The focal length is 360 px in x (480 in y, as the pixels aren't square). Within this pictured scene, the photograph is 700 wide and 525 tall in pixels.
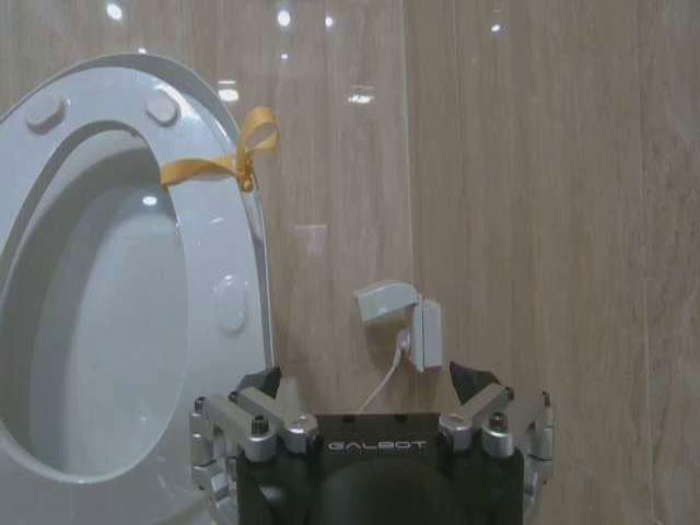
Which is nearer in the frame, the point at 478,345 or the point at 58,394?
the point at 58,394

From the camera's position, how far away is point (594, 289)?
323 millimetres

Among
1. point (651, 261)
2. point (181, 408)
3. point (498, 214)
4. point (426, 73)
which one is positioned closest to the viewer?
point (651, 261)

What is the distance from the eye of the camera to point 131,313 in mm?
447

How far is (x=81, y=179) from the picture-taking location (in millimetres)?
430

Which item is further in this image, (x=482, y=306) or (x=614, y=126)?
(x=482, y=306)

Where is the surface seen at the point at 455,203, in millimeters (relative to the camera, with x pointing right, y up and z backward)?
(174, 81, -609)

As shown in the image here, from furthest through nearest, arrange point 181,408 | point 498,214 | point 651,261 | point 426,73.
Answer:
point 426,73 → point 498,214 → point 181,408 → point 651,261

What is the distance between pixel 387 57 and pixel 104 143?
1.857 ft

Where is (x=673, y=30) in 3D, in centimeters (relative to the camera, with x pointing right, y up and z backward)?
(22.1, 12.2, -24.5)

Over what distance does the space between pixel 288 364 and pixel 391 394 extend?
219mm

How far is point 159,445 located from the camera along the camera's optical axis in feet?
1.109

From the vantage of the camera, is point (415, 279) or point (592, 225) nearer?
point (592, 225)

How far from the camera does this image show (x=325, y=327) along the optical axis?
72.3 centimetres

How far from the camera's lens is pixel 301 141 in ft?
2.457

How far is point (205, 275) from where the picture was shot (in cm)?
37.8

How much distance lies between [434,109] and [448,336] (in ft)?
1.069

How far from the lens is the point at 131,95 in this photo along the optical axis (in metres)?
0.437

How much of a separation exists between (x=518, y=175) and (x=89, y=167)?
0.526 metres

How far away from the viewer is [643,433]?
0.282 m

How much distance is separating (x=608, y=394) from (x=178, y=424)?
0.397m

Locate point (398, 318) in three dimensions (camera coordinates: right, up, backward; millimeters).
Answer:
(92, -80, -730)

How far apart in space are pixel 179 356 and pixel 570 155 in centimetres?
47.2
